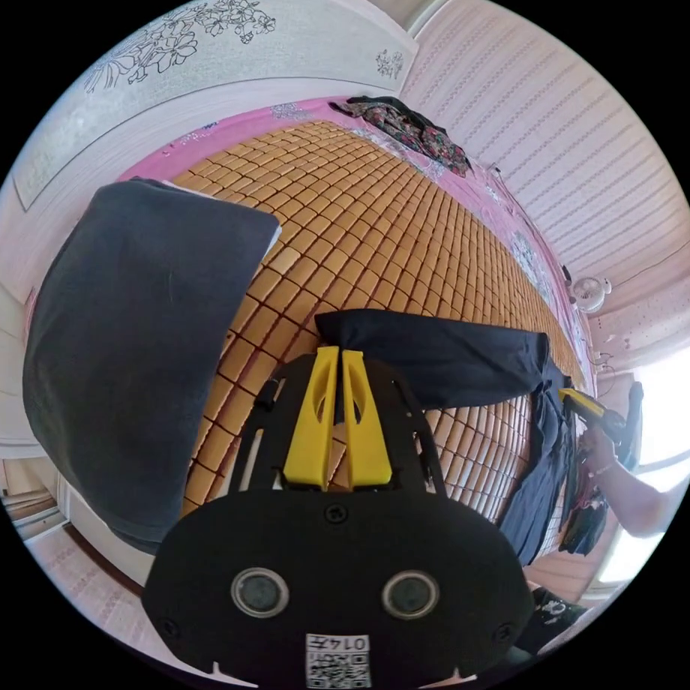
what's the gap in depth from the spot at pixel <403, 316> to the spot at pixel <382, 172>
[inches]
5.4 inches.
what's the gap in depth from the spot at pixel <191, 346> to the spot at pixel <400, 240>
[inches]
7.9 inches.
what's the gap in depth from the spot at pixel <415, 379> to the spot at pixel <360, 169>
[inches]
4.7 inches.
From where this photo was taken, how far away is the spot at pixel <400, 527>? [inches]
1.6 inches.
